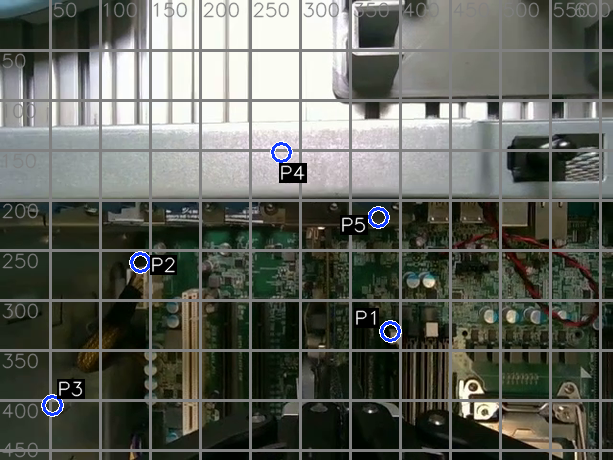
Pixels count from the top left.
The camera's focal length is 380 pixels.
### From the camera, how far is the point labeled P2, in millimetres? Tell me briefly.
Approximately 246 mm.

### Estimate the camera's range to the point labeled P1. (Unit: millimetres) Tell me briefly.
214 mm.

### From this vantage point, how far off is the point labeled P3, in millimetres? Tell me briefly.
Approximately 170 mm.

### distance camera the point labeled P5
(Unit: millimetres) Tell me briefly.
I'd estimate 121 mm.

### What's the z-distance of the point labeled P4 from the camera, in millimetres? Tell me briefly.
It's roughly 80 mm from the lens.

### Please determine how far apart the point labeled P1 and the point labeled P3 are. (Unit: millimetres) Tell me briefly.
Roughly 171 mm.

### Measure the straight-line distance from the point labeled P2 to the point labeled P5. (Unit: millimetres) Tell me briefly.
Straight line: 183 mm.

